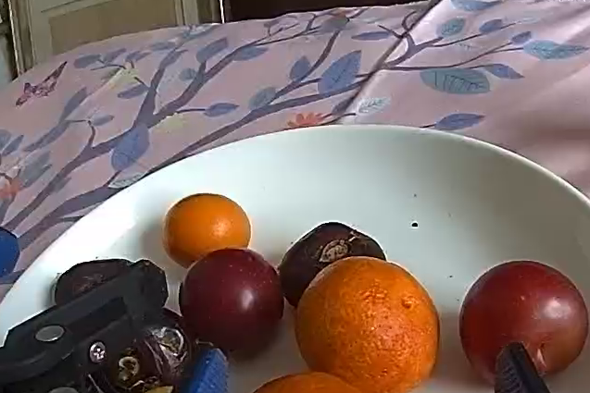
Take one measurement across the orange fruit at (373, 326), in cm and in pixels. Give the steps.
Physical size ≈ 4.4 cm
Endpoints: (307, 290), (434, 360)
Apparent size = sqrt((434 - 307)^2 + (360 - 290)^2) = 145 px
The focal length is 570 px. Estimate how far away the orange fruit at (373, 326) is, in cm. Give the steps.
Depth = focal length * physical size / apparent size = 570 * 4.4 / 145 = 17.3 cm
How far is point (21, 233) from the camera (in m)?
0.31
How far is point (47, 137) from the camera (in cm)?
41.8
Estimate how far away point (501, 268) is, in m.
0.17
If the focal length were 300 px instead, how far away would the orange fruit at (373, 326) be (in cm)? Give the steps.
Depth = focal length * physical size / apparent size = 300 * 4.4 / 145 = 9.1 cm
